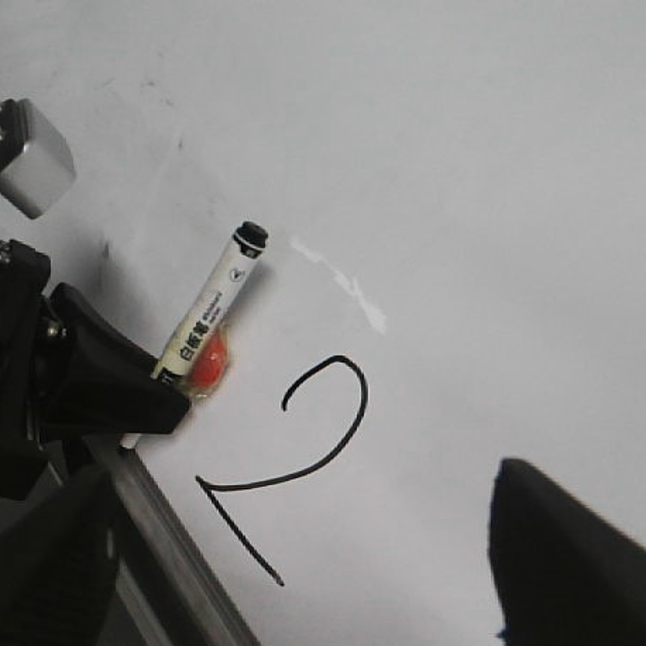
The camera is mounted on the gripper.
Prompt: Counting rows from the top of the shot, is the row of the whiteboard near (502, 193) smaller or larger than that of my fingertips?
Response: The row number is smaller for the whiteboard near (502, 193).

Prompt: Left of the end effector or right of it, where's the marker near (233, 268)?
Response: To reach the marker near (233, 268), the hand has to go left.

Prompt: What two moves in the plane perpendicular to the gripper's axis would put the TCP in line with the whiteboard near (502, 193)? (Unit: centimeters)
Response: To center the whiteboard near (502, 193) on the tool axis, the gripper moves 7.8 centimeters to the right and 2.2 centimeters up.

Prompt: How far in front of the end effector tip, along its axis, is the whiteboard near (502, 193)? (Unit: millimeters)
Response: The gripper's remaining advance to be level with the whiteboard near (502, 193) is 179 millimeters.

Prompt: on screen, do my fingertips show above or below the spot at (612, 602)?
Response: In the shot, the fingertips are above the spot at (612, 602).

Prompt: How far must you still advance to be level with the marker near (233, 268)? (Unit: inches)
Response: Counting only the direction the gripper points, the marker near (233, 268) is ahead of the jaw tips by 8.0 inches.

